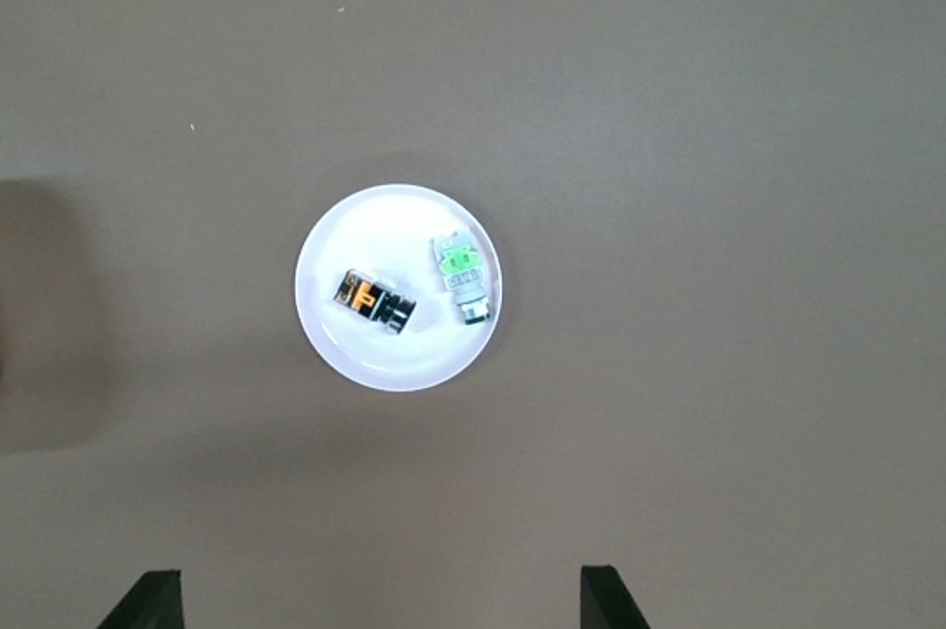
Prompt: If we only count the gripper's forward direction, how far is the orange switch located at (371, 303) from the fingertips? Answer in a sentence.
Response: In the gripper's forward direction, the gap from the tips to the orange switch located at (371, 303) measures 42.8 cm.

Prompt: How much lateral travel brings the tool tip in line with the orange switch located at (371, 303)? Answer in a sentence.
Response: The sideways correction needed to align the end effector with the orange switch located at (371, 303) is 3.1 cm left.

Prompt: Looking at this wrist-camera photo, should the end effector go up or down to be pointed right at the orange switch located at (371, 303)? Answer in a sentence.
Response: Going by the hand-eye camera, the hand must shift toward the orange switch located at (371, 303) up.

